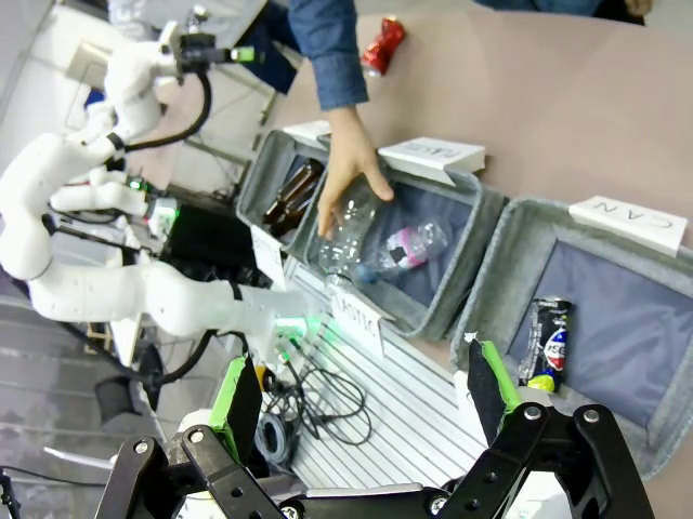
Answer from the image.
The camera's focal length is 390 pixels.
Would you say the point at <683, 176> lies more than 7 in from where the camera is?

Yes.

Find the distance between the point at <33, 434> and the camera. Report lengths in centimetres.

Roughly 238.1 cm from the viewpoint.

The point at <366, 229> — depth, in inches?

It's about 26.9 in away.

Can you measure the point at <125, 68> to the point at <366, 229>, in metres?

approx 0.592 m

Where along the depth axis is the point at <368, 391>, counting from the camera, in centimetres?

About 80.1 cm from the camera.

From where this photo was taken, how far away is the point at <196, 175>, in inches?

About 114.4 in from the camera.

